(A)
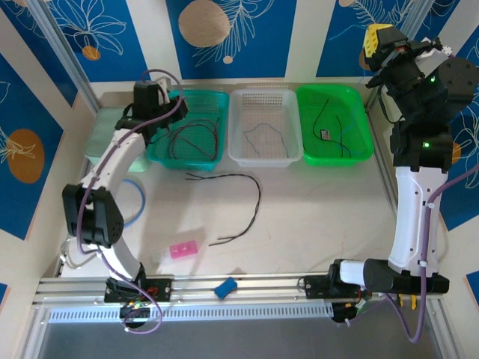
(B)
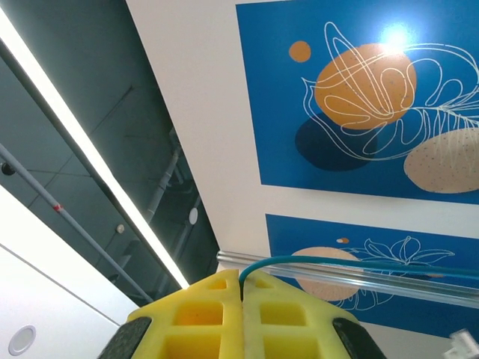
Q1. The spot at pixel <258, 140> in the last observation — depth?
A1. 0.64 m.

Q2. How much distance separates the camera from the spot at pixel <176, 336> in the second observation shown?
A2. 0.06 m.

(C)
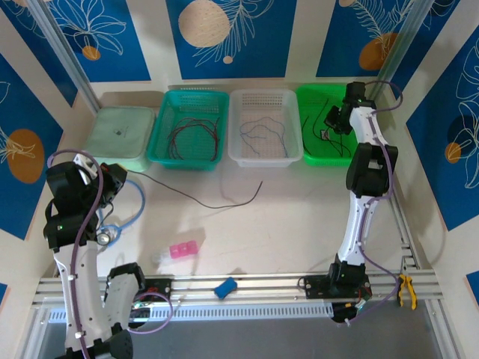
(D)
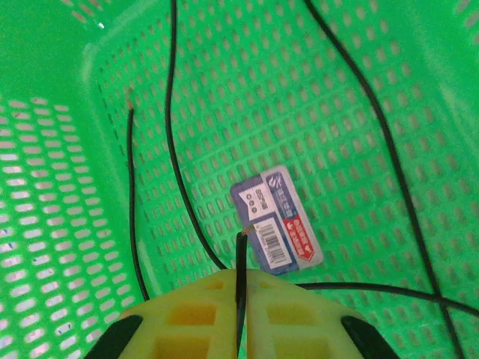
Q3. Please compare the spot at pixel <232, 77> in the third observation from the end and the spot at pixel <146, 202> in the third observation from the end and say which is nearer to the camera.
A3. The spot at pixel <232, 77> in the third observation from the end.

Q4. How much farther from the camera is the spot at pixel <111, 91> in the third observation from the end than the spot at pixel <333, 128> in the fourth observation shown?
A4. 2.95 m.

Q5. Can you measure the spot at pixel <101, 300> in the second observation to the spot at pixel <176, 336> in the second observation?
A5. 2.36 m.

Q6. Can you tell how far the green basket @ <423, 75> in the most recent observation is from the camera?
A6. 0.13 m.

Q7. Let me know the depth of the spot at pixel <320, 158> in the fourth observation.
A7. 0.15 m.

